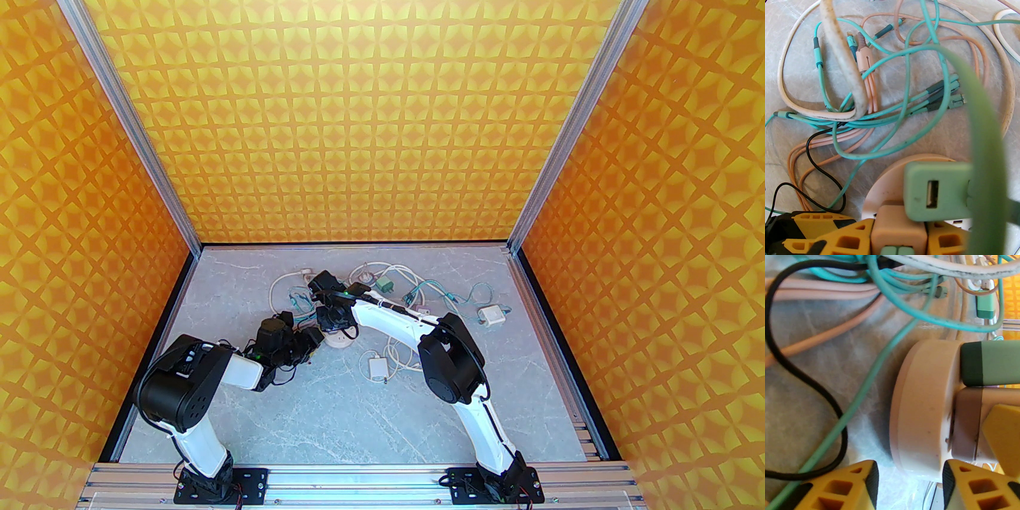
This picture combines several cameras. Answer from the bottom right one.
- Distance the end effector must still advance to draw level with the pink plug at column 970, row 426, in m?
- 0.008 metres
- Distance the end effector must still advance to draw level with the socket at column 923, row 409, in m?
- 0.011 metres
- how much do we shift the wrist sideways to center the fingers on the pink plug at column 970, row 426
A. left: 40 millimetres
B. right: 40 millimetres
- B
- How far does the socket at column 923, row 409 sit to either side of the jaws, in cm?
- right: 1.4 centimetres
